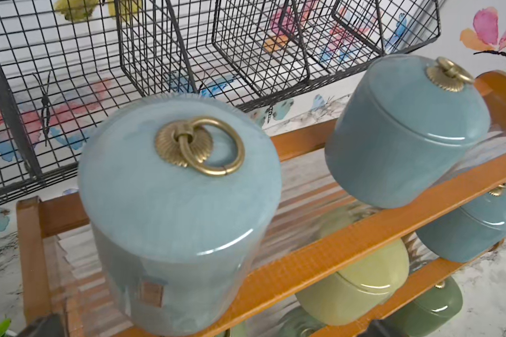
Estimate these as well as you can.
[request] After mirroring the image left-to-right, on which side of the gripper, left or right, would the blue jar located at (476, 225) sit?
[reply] left
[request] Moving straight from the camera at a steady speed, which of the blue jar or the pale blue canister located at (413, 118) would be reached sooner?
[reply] the pale blue canister
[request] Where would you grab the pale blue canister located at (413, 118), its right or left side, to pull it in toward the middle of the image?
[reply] left
